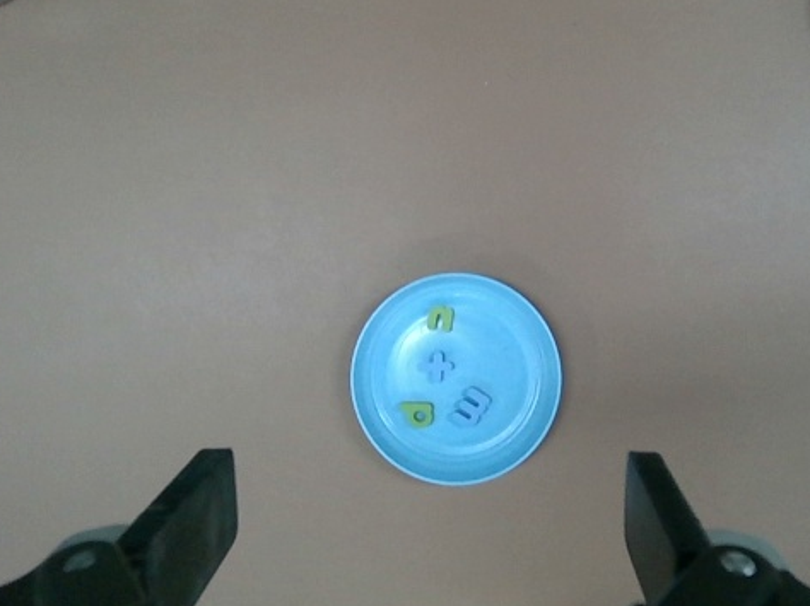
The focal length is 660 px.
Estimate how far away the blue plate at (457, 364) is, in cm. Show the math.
True size ≈ 20.0 cm
Edges: (456, 273), (456, 483)
Size in pixels = 483 − 273 = 210 px
Depth = focal length × true size ÷ size in pixels = 660 × 20.0 ÷ 210 = 62.9 cm
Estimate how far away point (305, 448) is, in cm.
64.3
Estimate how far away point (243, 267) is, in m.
0.656
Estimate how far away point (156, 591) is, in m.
0.114
